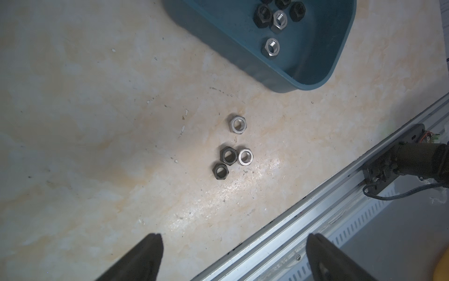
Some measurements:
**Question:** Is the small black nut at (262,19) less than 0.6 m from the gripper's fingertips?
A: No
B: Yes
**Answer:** B

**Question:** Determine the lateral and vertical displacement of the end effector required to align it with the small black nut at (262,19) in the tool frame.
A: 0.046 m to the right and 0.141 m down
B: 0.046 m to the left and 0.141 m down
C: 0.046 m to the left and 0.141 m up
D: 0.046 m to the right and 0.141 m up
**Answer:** D

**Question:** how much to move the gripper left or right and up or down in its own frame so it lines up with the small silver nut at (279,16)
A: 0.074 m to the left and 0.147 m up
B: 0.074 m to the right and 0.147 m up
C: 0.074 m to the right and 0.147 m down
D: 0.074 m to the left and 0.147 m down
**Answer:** B

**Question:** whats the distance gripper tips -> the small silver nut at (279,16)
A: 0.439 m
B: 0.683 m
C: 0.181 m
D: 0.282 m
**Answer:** D

